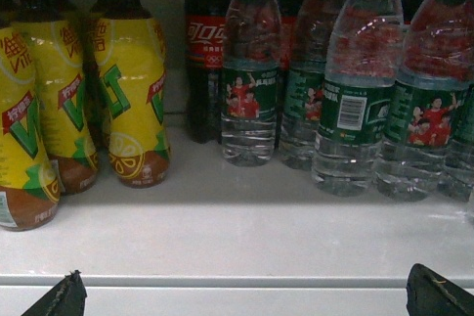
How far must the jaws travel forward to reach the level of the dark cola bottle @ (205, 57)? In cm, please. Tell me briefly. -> 41.4 centimeters from the fingertips.
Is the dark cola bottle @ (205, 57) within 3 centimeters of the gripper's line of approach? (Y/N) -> Y
